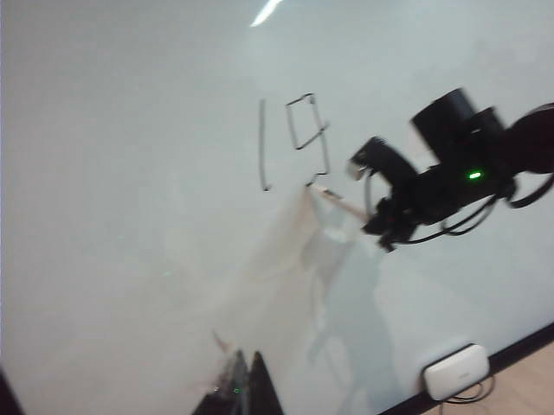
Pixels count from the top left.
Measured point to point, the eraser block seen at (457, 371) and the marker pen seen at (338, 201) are 15.1 in apart.
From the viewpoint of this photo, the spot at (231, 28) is 20.9 in away.
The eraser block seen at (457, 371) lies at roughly 27.5 in from the camera.
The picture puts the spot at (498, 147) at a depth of 15.1 in.
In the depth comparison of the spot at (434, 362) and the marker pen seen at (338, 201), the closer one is the marker pen seen at (338, 201).
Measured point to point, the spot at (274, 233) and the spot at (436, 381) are 15.7 in apart.
